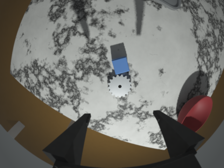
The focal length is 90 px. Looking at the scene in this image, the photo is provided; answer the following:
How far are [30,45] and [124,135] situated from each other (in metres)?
0.392

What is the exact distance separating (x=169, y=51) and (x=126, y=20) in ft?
0.404

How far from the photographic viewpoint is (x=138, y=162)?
1.749 meters

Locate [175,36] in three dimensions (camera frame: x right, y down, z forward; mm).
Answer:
(155, -115, 172)

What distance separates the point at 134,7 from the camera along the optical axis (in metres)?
0.155

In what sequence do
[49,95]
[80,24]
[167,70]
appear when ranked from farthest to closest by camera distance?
1. [49,95]
2. [167,70]
3. [80,24]

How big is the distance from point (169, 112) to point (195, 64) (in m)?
0.164

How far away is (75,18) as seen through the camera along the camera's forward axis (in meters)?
0.164

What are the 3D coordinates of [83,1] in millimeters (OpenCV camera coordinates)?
(-64, -189, 149)

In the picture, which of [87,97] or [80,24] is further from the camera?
[87,97]

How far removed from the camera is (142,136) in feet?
0.885

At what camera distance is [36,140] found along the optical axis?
1599 millimetres

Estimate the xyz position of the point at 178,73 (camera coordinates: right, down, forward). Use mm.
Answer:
(173, -27, 201)

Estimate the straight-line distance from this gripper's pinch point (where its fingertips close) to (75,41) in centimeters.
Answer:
17.5

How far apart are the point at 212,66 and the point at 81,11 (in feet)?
1.411

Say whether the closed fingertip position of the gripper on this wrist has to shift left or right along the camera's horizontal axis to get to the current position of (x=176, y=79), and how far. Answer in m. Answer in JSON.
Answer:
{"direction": "right", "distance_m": 0.154}

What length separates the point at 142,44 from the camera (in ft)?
0.600

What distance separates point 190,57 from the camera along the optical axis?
185mm

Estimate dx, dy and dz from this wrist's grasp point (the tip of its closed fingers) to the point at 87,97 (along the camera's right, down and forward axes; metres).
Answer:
(-0.073, -0.005, 0.107)

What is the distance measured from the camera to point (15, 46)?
17.3cm

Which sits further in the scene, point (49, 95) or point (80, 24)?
point (49, 95)

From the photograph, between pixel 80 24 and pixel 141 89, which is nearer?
pixel 80 24

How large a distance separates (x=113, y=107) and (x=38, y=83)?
0.730ft

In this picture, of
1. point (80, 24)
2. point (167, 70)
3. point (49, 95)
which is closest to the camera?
point (80, 24)

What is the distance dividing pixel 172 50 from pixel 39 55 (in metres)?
0.336

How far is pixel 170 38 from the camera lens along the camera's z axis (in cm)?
17.5
